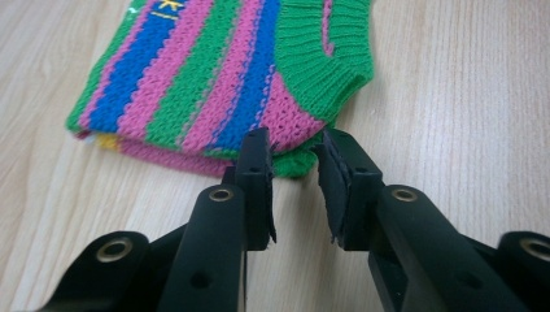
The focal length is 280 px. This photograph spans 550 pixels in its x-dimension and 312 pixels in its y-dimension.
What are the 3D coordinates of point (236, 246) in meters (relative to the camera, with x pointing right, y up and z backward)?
(-0.008, -0.018, -0.058)

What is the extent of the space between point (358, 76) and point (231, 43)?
0.07m

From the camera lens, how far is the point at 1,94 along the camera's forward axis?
0.18 meters

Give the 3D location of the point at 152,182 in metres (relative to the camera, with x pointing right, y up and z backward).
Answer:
(-0.060, -0.013, -0.138)

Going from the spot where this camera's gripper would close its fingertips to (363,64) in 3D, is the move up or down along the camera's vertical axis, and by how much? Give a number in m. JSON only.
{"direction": "up", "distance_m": 0.050}

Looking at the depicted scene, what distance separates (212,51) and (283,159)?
2.62 inches

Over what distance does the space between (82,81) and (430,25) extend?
20.1 cm

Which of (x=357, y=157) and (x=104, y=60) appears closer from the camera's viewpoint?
(x=357, y=157)

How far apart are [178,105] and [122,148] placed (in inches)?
1.58

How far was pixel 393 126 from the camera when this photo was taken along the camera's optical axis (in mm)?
124

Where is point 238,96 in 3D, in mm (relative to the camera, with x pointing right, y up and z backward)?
(-17, 27, -128)

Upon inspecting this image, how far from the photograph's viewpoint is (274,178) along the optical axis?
0.12 m

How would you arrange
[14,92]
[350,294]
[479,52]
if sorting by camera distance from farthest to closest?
1. [14,92]
2. [479,52]
3. [350,294]

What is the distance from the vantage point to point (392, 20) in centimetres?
14.4

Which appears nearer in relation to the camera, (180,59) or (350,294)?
(350,294)

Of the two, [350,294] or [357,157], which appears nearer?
[357,157]

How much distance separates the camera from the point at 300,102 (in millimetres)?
122

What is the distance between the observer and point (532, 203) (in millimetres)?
104

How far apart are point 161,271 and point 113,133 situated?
0.09m

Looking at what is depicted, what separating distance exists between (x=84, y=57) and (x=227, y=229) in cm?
18.2

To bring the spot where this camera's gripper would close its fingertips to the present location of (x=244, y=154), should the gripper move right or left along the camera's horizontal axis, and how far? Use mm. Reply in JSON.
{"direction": "left", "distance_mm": 19}

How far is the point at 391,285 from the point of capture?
0.07 meters

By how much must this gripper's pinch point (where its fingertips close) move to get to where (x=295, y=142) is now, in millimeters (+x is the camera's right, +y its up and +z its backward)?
(-1, 13, -1)

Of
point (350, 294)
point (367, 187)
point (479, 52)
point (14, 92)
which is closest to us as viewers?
point (367, 187)

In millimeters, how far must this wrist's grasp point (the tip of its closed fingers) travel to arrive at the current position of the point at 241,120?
35

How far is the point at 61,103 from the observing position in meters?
0.17

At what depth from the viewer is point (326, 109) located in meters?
0.12
